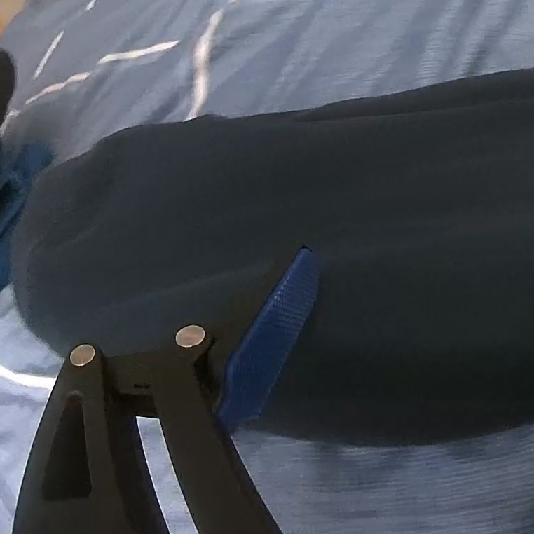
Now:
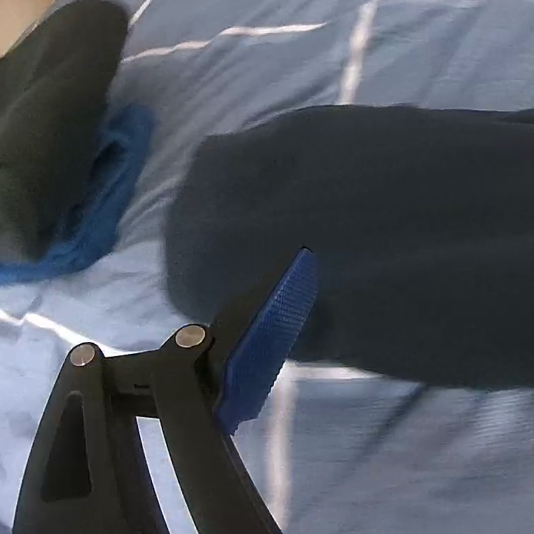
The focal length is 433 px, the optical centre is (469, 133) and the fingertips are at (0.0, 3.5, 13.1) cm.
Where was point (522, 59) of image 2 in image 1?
[366, 47]
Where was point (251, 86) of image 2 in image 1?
[117, 112]
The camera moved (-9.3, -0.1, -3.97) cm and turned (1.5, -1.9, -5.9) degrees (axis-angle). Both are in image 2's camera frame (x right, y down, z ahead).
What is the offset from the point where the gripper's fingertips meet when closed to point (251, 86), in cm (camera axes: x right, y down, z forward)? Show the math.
Same point in image 1: (117, 112)
Lens distortion: too large to triangulate
Estimated depth ≈ 30.3 cm
Right of the camera ≈ -16.8 cm
Down from the camera ≈ -3.6 cm
Offset = (right, down, depth) − fingertips = (-16.8, -3.6, 30.3) − (0.0, 3.5, 13.1) = (-16.8, -7.1, 17.2) cm
Between the fingers? no
